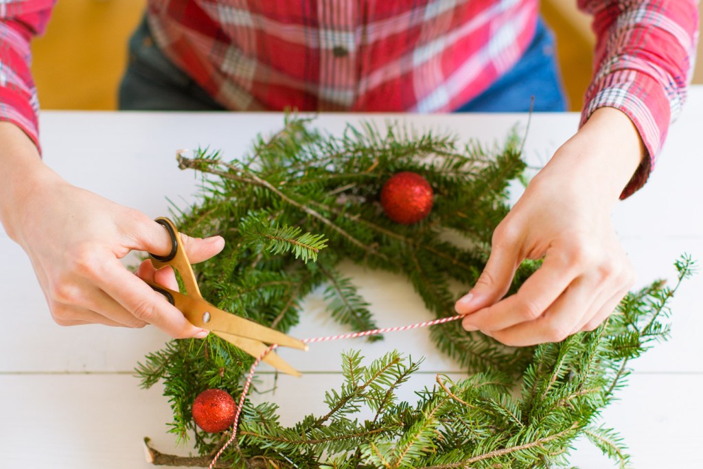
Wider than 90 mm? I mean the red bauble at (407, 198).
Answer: no
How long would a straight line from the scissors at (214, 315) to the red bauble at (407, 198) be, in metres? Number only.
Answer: 0.188
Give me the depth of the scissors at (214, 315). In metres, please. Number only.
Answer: 0.517
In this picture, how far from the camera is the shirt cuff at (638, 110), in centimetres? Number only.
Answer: 59.3
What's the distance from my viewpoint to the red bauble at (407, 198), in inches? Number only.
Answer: 24.9
